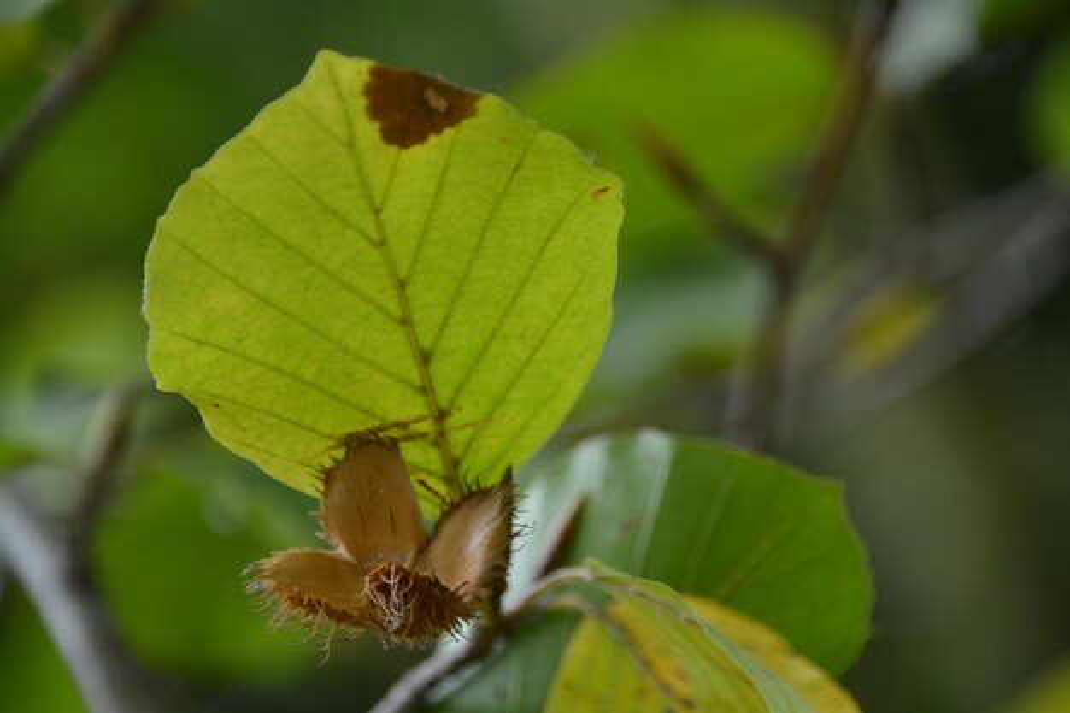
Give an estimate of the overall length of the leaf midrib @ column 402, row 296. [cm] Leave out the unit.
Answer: 5.7
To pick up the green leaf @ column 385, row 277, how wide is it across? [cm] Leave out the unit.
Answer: 5.7
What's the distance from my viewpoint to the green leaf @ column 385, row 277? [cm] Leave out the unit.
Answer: 28.1
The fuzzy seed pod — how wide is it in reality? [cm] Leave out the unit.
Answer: 3.2
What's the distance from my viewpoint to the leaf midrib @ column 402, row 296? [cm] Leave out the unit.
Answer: 28.2
